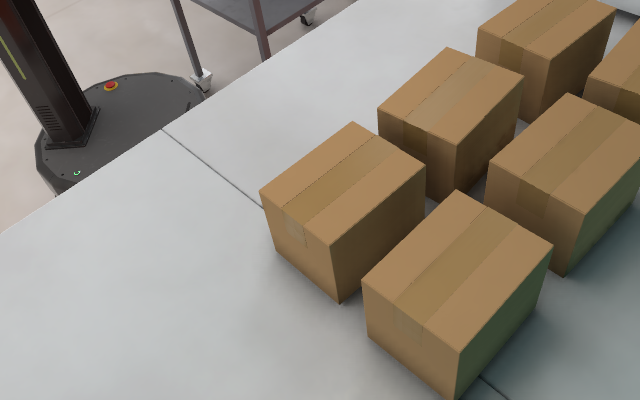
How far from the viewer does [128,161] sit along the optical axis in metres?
0.77

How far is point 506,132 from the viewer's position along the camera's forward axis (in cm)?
67.3

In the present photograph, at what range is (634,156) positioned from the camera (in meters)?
0.54

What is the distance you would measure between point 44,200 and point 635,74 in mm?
1904

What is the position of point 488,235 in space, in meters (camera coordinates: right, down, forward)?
(0.144, 0.030, 0.505)

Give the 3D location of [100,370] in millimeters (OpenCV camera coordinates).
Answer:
(-214, 166, 576)

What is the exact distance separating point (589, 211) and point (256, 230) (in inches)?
13.52

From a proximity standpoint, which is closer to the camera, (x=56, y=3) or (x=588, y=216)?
(x=588, y=216)

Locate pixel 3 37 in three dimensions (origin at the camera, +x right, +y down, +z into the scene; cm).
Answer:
(-81.2, -41.7, 151.9)

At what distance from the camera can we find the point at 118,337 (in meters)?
0.60

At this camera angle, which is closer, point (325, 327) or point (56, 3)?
point (325, 327)

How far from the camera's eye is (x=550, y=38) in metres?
0.67

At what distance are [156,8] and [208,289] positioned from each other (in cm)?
245.8

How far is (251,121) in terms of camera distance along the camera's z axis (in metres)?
0.79

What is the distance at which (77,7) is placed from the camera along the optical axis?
112.96 inches

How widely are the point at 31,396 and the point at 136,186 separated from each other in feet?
0.89

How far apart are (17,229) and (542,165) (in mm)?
597

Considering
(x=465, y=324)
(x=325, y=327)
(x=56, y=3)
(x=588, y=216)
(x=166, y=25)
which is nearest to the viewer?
(x=465, y=324)

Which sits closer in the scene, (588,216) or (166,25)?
(588,216)

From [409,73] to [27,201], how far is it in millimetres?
1667

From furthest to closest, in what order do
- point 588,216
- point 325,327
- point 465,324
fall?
point 325,327 → point 588,216 → point 465,324

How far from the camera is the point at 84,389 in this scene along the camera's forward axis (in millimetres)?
565

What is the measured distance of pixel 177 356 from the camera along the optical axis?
22.70 inches
